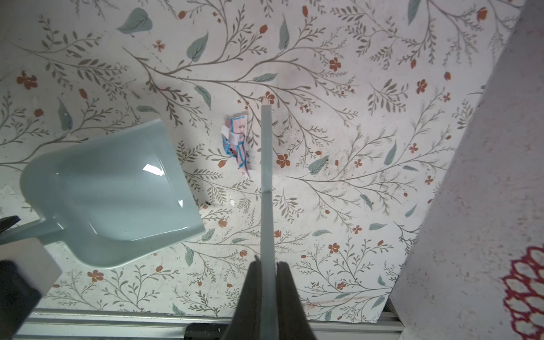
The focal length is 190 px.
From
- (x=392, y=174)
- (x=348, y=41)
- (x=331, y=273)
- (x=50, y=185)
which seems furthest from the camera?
(x=331, y=273)

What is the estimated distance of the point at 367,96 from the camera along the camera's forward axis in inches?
9.78

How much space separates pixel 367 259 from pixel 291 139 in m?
0.236

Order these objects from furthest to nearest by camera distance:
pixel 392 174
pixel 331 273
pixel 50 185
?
1. pixel 331 273
2. pixel 392 174
3. pixel 50 185

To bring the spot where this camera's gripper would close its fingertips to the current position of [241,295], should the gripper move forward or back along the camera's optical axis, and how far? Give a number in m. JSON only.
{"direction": "back", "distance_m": 0.023}

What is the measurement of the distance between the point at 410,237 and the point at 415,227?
0.017 m

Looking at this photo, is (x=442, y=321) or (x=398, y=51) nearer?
(x=398, y=51)

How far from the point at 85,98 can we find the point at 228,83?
15.1cm

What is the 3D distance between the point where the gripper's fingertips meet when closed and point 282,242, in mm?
203

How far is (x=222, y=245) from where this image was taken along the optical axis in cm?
27.3

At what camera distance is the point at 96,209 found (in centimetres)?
20.0

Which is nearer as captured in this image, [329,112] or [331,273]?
[329,112]

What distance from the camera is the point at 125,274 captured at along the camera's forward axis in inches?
10.34

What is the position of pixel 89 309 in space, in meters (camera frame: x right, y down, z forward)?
(-0.255, 0.189, 0.268)

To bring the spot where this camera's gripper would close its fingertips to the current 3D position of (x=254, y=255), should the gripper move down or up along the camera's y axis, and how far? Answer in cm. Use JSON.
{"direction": "down", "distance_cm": 7.6}

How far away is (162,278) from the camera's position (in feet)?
0.893

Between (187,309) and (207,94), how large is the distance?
0.981 feet

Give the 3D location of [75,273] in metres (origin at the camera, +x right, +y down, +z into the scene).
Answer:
(-0.257, 0.134, 0.251)

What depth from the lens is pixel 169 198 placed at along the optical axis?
0.218 meters

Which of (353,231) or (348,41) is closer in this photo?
(348,41)

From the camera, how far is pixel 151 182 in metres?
0.207

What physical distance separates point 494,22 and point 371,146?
21.3 cm

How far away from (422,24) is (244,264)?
0.382 meters

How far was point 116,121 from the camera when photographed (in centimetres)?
21.2

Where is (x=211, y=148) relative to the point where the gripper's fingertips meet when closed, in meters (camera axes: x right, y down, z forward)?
(-0.072, -0.071, 0.141)

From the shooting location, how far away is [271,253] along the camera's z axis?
9.2cm

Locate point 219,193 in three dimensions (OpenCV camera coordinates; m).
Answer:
(-0.067, 0.034, 0.252)
